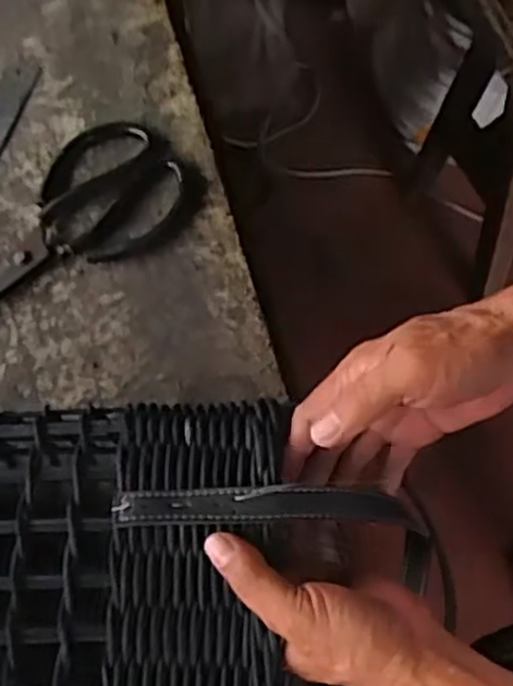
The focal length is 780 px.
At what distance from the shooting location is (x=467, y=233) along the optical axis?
149.5 centimetres

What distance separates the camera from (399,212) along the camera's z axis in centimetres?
156.2

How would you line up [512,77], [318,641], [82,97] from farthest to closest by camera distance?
[512,77] > [82,97] > [318,641]

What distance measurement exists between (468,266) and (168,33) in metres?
0.941

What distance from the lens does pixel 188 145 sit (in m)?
0.639

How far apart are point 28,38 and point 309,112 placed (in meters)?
1.032

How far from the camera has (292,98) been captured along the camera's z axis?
1690 mm

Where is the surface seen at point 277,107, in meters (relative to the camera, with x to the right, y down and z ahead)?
(0.049, -0.461, 1.678)

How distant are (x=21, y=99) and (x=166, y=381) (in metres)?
0.259

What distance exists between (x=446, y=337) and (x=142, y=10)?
448 mm

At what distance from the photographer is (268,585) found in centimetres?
37.0

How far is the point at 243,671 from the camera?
37.5cm

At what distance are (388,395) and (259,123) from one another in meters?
1.365

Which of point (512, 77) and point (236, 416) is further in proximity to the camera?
point (512, 77)

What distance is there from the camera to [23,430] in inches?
17.11

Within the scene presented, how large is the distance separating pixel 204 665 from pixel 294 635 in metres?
0.050

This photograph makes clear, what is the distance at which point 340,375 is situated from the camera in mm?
405

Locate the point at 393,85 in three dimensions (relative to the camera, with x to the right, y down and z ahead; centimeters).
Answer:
(26.8, -48.1, 157.8)

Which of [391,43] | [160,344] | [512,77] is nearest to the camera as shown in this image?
[160,344]

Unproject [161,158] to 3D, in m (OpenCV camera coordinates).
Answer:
(-0.068, -0.133, 0.627)

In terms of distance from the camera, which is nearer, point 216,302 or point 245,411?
point 245,411

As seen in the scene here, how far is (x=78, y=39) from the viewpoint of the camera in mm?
690

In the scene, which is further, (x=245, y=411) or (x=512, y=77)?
(x=512, y=77)
